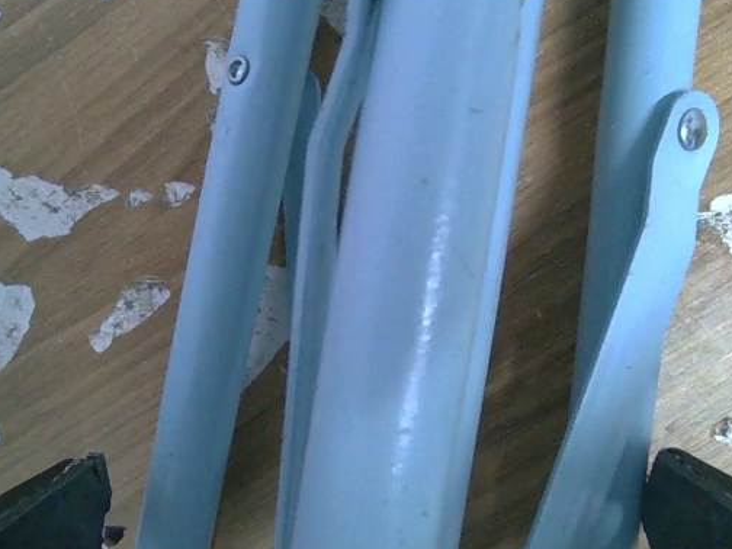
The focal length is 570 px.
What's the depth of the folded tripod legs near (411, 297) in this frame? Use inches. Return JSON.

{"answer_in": 2.5}

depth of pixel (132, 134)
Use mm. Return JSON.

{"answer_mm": 109}

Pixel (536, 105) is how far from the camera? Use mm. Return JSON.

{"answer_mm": 104}

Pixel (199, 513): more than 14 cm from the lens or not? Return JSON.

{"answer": false}

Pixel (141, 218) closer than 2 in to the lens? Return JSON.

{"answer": false}

